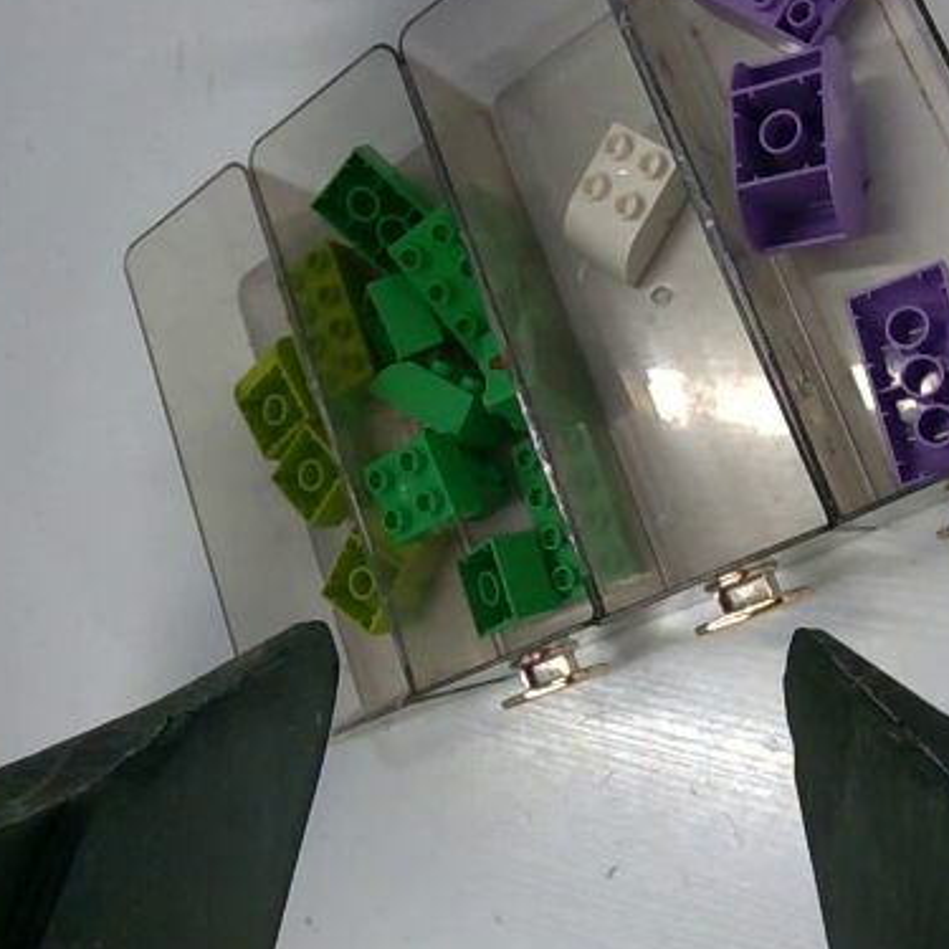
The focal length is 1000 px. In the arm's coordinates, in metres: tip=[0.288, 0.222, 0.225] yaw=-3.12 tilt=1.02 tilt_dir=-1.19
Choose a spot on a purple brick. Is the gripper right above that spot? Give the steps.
Purple brick: at (935, 416)
Going straight down, the gripper lands at: (893, 606)
Gap right in the image: about 0.018 m
Gap up in the image: about 0.060 m
Image right, in the arm's axes = (cos(yaw), sin(yaw)) = (cos(-3.12), sin(-3.12)) = (-1.000, -0.022)
Image up, in the arm's axes = (-sin(yaw), cos(yaw)) = (0.022, -1.000)
Move = gap right * image right + gap up * image up = 0.018 * (-1.000, -0.022) + 0.060 * (0.022, -1.000) = (-0.017, -0.060) m
Goal = tip + move = (0.288, 0.222) + (-0.017, -0.060) = (0.271, 0.162) m
Length of the move = sqrt((-0.017)^2 + (-0.060)^2) = 0.062 m
Lined up (within 0.02 m)? 0.062 >= 0.02, so no
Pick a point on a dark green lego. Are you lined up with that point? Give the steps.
Dark green lego: at (373, 203)
Going straight down, the gripper lands at: (893, 606)
Gap right in the image: about -0.201 m
Gap up in the image: about 0.163 m
Image right, in the arm's axes = (cos(yaw), sin(yaw)) = (cos(-3.12), sin(-3.12)) = (-1.000, -0.022)
Image up, in the arm's axes = (-sin(yaw), cos(yaw)) = (0.022, -1.000)
Move = gap right * image right + gap up * image up = -0.201 * (-1.000, -0.022) + 0.163 * (0.022, -1.000) = (0.205, -0.159) m
Goal = tip + move = (0.288, 0.222) + (0.205, -0.159) = (0.493, 0.063) m
Length of the move = sqrt(0.205^2 + (-0.159)^2) = 0.259 m
Lined up (within 0.02 m)? 0.259 >= 0.02, so no
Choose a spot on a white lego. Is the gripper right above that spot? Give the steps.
White lego: at (626, 203)
Going straight down, the gripper lands at: (893, 606)
Gap right in the image: about -0.084 m
Gap up in the image: about 0.143 m
Image right, in the arm's axes = (cos(yaw), sin(yaw)) = (cos(-3.12), sin(-3.12)) = (-1.000, -0.022)
Image up, in the arm's axes = (-sin(yaw), cos(yaw)) = (0.022, -1.000)
Move = gap right * image right + gap up * image up = -0.084 * (-1.000, -0.022) + 0.143 * (0.022, -1.000) = (0.087, -0.141) m
Goal = tip + move = (0.288, 0.222) + (0.087, -0.141) = (0.375, 0.081) m
Length of the move = sqrt(0.087^2 + (-0.141)^2) = 0.166 m
Lined up (within 0.02 m)? 0.166 >= 0.02, so no
